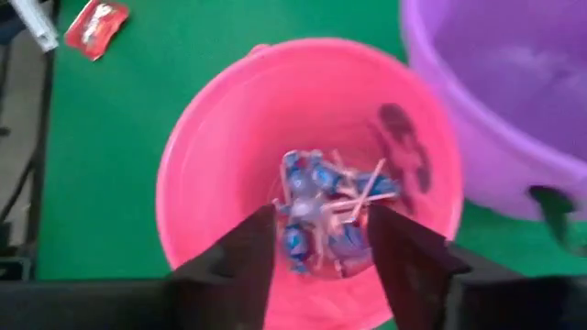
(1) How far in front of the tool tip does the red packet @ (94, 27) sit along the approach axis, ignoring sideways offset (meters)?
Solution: 0.331 meters
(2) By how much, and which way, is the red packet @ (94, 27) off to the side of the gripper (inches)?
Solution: Left by 10.9 inches
